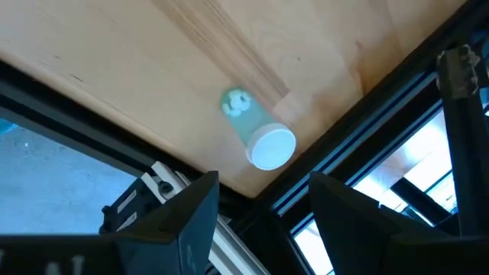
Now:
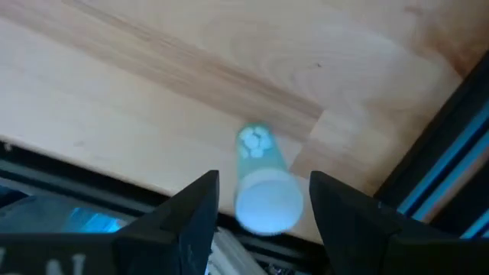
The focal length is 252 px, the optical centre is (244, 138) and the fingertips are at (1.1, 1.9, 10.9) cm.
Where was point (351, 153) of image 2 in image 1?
[292, 128]
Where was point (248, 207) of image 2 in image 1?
[261, 152]
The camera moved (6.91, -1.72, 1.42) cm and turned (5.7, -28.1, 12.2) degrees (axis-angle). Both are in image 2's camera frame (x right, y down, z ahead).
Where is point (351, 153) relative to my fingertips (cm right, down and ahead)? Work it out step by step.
Same point in image 1: (292, 128)
Lens distortion: small
Without the rotation = (292, 128) rotated by (-5.7, 28.1, -12.2) degrees = (444, 126)
Parallax in x = 444 - 351 = 93 px
Pixels from centre = 444 - 244 = 200 px
Depth = (focal length × move right - pixels from centre × move ahead) / parallax = (252 × 6.91 - 200 × 1.42) / 93 = (1741.32 - 284) / 93 = 1457.32 / 93 = 15.7 cm
Right of the camera = (x - centre x) × depth / focal length = (351 - 244) × 15.7 / 252 = 6.7 cm
Down from the camera = (y - centre y) × depth / focal length = (153 - 138) × 15.7 / 252 = 0.9 cm
From the fingertips = (right, down, depth) - fingertips = (6.7, 0.9, 15.7) - (1.1, 1.9, 10.9) = (5.6, -1.0, 4.8) cm
If I closed now, would that point be between the fingertips? no
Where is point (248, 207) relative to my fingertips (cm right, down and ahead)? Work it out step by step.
Same point in image 1: (261, 152)
Lens distortion: small
Without the rotation = (261, 152) rotated by (-5.7, 28.1, -12.2) degrees = (408, 163)
Parallax in x = 408 - 248 = 160 px
Pixels from centre = 408 - 244 = 164 px
Depth = (focal length × move right - pixels from centre × move ahead) / parallax = (252 × 6.91 - 164 × 1.42) / 160 = (1741.32 - 232.88) / 160 = 1508.44 / 160 = 9.4 cm
Right of the camera = (x - centre x) × depth / focal length = (248 - 244) × 9.4 / 252 = 0.1 cm
Down from the camera = (y - centre y) × depth / focal length = (207 - 138) × 9.4 / 252 = 2.6 cm
From the fingertips = (right, down, depth) - fingertips = (0.1, 2.6, 9.4) - (1.1, 1.9, 10.9) = (-1.0, 0.7, -1.5) cm
If I closed now, would that point be between the fingertips? yes
